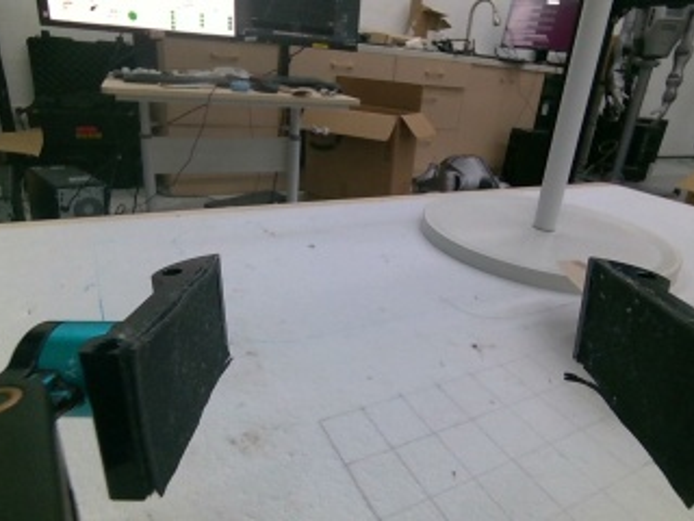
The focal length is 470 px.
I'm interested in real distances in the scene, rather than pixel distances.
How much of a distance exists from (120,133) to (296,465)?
8.798ft

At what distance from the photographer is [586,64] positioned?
0.352m

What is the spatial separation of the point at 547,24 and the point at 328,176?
200.0 centimetres

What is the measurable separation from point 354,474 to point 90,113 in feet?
8.912

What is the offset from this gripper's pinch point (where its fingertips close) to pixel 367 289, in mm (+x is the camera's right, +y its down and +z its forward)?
(2, 11, 187)

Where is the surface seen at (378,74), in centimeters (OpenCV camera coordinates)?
(18.5, -107.7, 272.9)

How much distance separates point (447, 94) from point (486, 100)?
13.63 inches

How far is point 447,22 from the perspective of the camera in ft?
10.376

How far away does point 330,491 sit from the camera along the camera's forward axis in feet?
0.524

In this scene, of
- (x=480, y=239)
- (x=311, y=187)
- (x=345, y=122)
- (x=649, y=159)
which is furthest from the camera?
(x=649, y=159)

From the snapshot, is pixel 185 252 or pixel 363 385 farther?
pixel 185 252

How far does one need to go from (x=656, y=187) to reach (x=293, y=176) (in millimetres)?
2870

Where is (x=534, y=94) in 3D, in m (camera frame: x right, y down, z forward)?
(1.345, -1.188, 3.332)

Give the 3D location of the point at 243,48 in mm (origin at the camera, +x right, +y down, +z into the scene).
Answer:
(-496, -1023, 2280)

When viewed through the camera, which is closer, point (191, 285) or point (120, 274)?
point (191, 285)

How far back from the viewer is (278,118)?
2.284 m

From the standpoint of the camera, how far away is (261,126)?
2265 millimetres

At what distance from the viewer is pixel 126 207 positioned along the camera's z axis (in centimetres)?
206.4

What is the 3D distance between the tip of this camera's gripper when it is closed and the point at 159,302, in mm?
55

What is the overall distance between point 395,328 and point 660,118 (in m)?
4.050

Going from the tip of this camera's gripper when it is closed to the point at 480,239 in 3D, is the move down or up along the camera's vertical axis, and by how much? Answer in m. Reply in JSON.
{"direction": "up", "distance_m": 0.024}

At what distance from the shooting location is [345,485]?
0.534ft

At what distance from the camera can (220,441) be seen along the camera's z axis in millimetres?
176

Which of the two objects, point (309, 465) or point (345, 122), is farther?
point (345, 122)

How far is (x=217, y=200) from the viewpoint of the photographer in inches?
96.45

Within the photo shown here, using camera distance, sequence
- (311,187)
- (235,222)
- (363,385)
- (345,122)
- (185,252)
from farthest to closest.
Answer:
(311,187), (345,122), (235,222), (185,252), (363,385)

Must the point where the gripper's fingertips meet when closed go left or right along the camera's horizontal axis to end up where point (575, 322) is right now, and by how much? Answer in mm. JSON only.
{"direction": "right", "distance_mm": 126}
